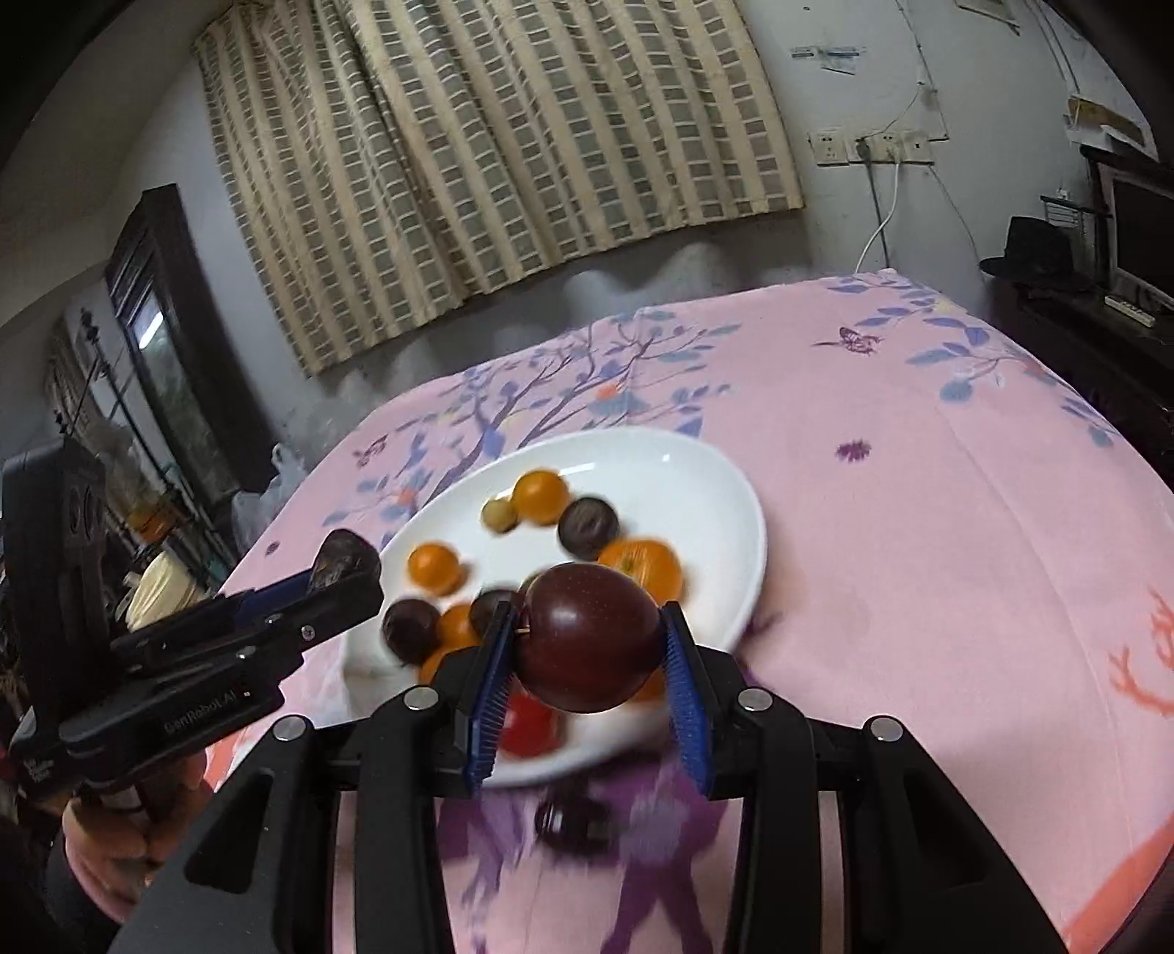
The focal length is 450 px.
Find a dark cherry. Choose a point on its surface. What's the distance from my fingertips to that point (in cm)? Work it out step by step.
Where the fingertips would meet: pixel (593, 624), depth ≈ 12.9 cm
Dark cherry: pixel (593, 643), depth ≈ 10.0 cm
Ahead = object depth − fingertip depth = 10.0 − 12.9 = -2.9 cm
Right of the fingertips ≈ 0.0 cm
Down from the fingertips ≈ -0.4 cm
Total distance = √(ahead² + right² + down²) = √((-2.9)² + 0.0² + (-0.4)²) = 2.9 cm
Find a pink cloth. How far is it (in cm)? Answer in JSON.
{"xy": [972, 568], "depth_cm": 16.1}
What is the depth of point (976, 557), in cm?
16.4
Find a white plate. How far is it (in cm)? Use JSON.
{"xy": [679, 492], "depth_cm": 27.7}
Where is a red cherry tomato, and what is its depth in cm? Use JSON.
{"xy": [532, 730], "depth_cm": 15.9}
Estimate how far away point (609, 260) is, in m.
0.96
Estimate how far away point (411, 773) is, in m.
0.06
